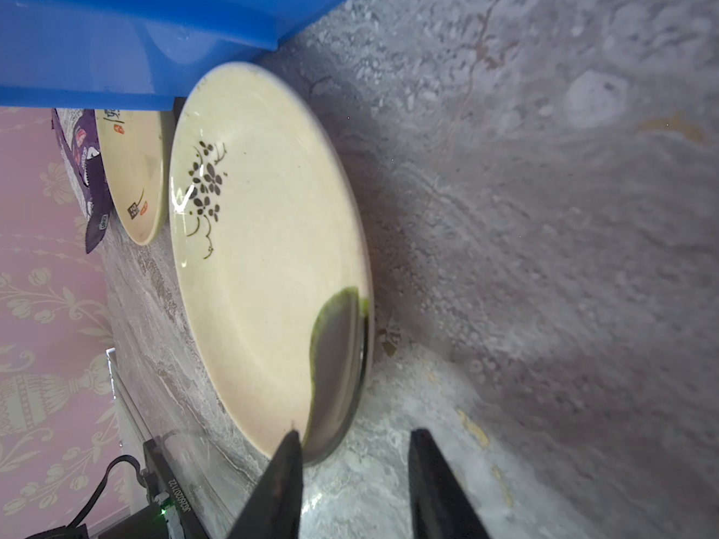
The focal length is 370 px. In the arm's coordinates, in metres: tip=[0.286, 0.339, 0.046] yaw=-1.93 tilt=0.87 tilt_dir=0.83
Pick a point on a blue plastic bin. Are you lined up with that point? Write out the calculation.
Blue plastic bin: at (33, 45)
Spot straight below the gripper: (422, 401)
Offset right in the image ≈ -0.080 m
Offset up in the image ≈ 0.099 m
Image right, in the arm's axes = (cos(yaw), sin(yaw)) = (cos(-1.93), sin(-1.93)) = (-0.352, -0.936)
Image up, in the arm's axes = (-sin(yaw), cos(yaw)) = (0.936, -0.352)
Move = offset right × image right + offset up × image up = -0.080 × (-0.352, -0.936) + 0.099 × (0.936, -0.352) = (0.121, 0.040) m
Target = tip + move = (0.286, 0.339) + (0.121, 0.040) = (0.407, 0.379) m
Length of the move = √(0.121² + 0.040²) = 0.127 m
Lined up (within 0.02 m)? 0.127 ≥ 0.02, so no
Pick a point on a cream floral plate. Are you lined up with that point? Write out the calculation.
Cream floral plate: at (266, 226)
Spot straight below the gripper: (422, 401)
Offset right in the image ≈ -0.083 m
Offset up in the image ≈ 0.044 m
Image right, in the arm's axes = (cos(yaw), sin(yaw)) = (cos(-1.93), sin(-1.93)) = (-0.352, -0.936)
Image up, in the arm's axes = (-sin(yaw), cos(yaw)) = (0.936, -0.352)
Move = offset right × image right + offset up × image up = -0.083 × (-0.352, -0.936) + 0.044 × (0.936, -0.352) = (0.070, 0.062) m
Target = tip + move = (0.286, 0.339) + (0.070, 0.062) = (0.356, 0.401) m
Length of the move = √(0.070² + 0.062²) = 0.094 m
Lined up (within 0.02 m)? 0.094 ≥ 0.02, so no
